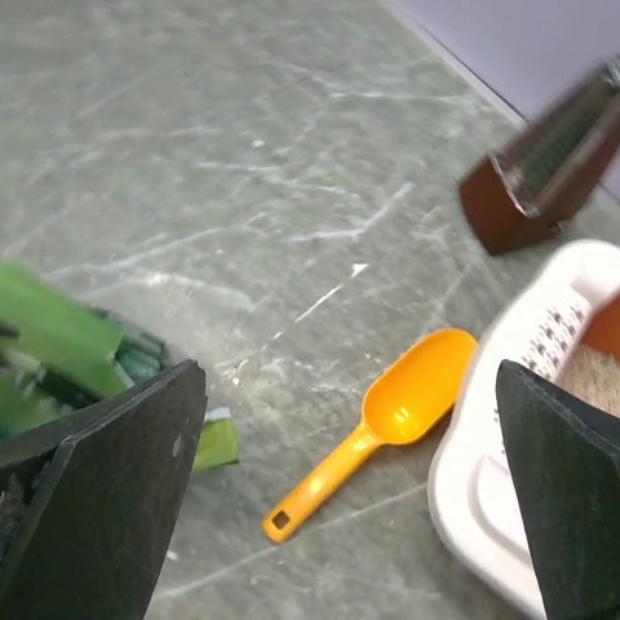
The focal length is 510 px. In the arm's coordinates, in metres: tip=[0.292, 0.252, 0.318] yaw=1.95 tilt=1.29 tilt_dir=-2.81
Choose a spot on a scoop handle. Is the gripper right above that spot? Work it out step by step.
Scoop handle: at (327, 477)
Going straight down, the gripper lands at: (305, 471)
Gap right in the picture ~ 0.015 m
Gap up in the picture ~ -0.007 m
Picture right, in the arm's axes = (cos(yaw), sin(yaw)) = (cos(1.95), sin(1.95)) = (-0.370, 0.929)
Picture up, in the arm's axes = (-sin(yaw), cos(yaw)) = (-0.929, -0.370)
Move = gap right * picture right + gap up * picture up = 0.015 * (-0.370, 0.929) + (-0.007) * (-0.929, -0.370) = (0.001, 0.017) m
Target = tip + move = (0.292, 0.252) + (0.001, 0.017) = (0.293, 0.269) m
Distance to move = sqrt(0.001**2 + 0.017**2) = 0.017 m
Lined up (within 0.02 m)? 0.017 < 0.02, so yes
